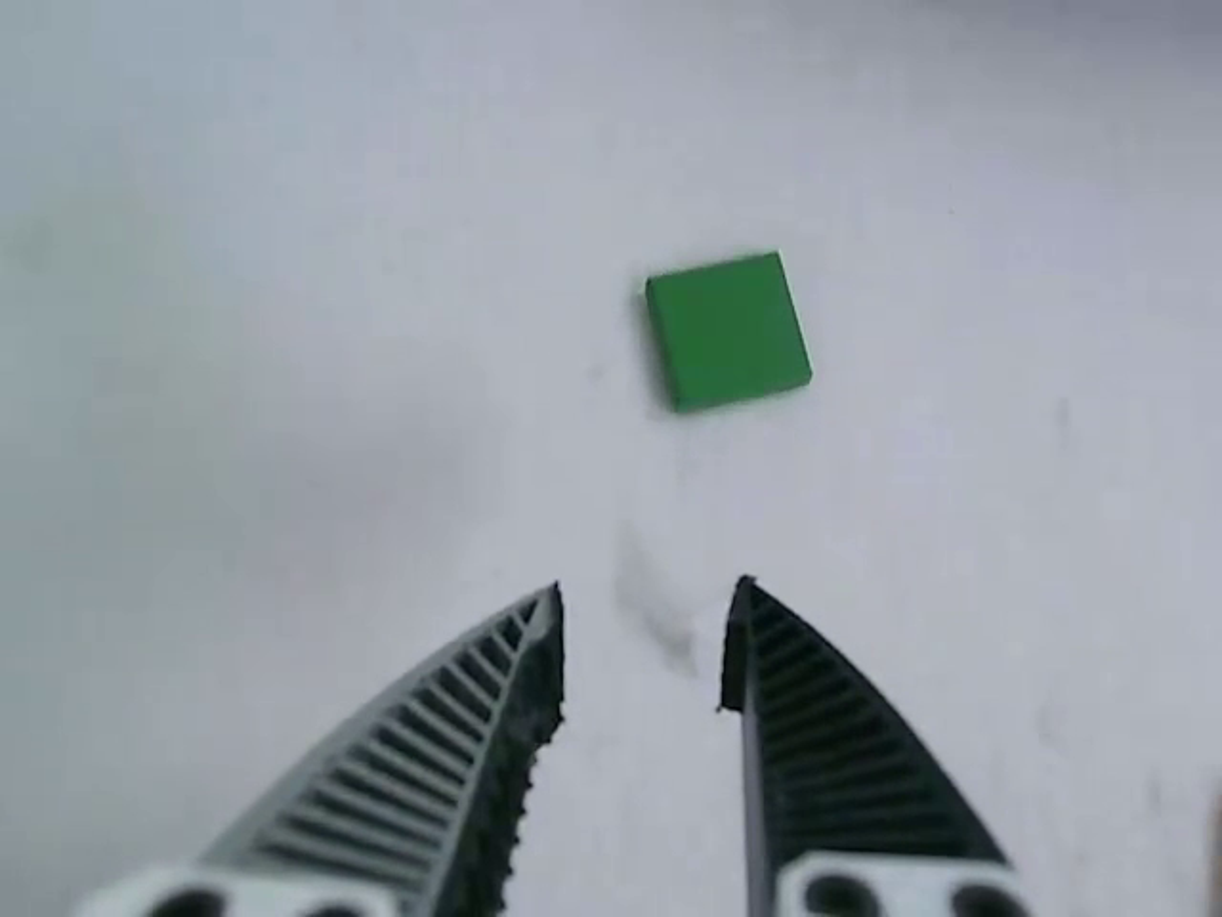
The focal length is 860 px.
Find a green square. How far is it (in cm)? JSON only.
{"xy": [728, 329], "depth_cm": 21.9}
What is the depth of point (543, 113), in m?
0.237
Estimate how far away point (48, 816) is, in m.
0.194
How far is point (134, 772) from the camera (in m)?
0.197
